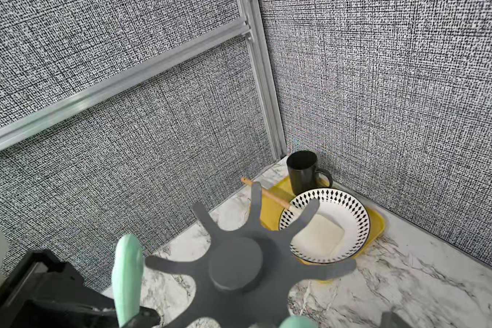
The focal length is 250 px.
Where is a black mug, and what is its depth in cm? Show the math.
Position in the image: (302, 161)
Endpoints: (304, 150), (313, 188)
Span in pixels = √((313 − 304)² + (188 − 150)²) = 39 px
Actual span ≈ 10.3 cm
Depth = focal length × actual span ÷ span in pixels = 250 × 10.3 ÷ 39 = 66.0 cm
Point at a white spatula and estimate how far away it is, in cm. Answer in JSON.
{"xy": [319, 237], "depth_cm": 59.3}
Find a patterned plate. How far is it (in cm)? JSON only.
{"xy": [341, 207], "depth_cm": 62.6}
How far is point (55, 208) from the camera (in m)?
0.569
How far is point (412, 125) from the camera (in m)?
0.476
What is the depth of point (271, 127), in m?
0.835
